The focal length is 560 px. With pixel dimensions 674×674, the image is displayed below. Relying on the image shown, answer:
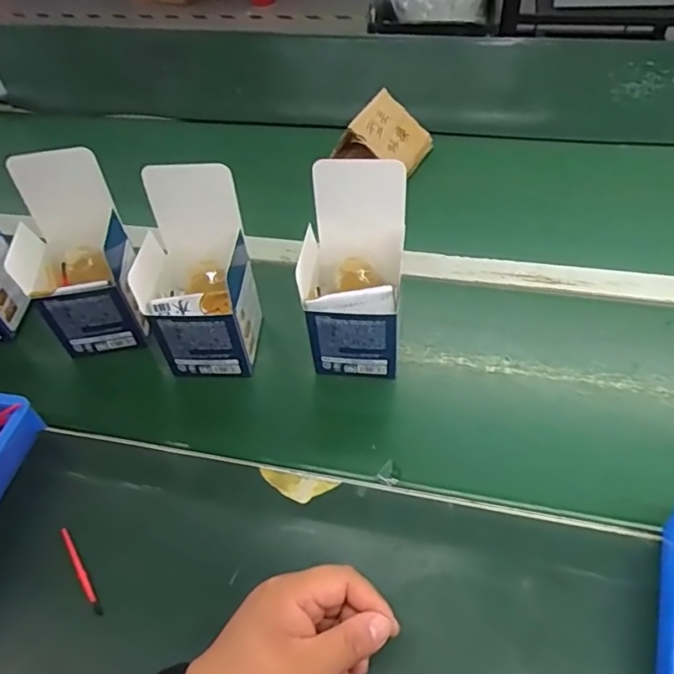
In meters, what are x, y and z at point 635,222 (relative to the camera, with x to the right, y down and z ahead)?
(0.412, -0.158, 0.778)

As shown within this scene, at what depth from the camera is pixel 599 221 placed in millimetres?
790

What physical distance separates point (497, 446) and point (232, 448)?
272 millimetres

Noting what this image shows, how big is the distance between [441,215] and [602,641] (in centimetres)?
53.8

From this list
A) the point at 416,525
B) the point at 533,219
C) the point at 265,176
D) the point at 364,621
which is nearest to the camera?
the point at 364,621

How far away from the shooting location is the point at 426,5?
2.430m

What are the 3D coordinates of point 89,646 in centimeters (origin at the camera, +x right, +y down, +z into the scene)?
(-17.8, 22.3, 40.5)

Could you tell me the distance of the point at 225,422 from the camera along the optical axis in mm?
589

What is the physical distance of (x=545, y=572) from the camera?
418mm

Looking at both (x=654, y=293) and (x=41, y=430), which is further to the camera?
(x=654, y=293)

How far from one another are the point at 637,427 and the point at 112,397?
1.710 ft

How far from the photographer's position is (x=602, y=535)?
43.2cm

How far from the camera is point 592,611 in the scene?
40.0cm

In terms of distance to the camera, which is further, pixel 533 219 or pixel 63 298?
pixel 533 219

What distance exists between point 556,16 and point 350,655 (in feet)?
7.397

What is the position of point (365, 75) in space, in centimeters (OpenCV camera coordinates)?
(5.2, -46.9, 100.9)

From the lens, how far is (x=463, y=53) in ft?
3.276

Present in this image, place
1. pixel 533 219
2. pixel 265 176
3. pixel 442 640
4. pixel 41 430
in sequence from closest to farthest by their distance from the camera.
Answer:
pixel 442 640 → pixel 41 430 → pixel 533 219 → pixel 265 176

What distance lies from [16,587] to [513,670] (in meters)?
0.363

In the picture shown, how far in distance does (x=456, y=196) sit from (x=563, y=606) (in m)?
0.543

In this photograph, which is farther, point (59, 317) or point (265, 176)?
point (265, 176)

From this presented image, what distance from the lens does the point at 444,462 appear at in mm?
562

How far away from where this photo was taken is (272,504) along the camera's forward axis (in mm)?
465
